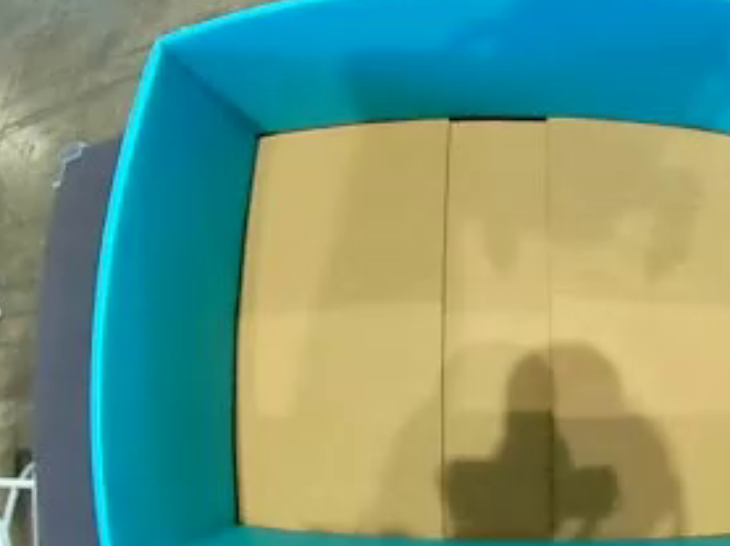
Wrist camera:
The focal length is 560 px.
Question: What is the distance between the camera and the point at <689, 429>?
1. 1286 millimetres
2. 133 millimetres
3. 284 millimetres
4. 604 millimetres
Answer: 3

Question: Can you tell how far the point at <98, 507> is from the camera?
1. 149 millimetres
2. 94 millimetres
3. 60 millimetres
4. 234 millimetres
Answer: 4

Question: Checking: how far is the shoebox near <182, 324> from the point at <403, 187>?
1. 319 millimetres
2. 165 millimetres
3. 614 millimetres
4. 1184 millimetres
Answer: 2

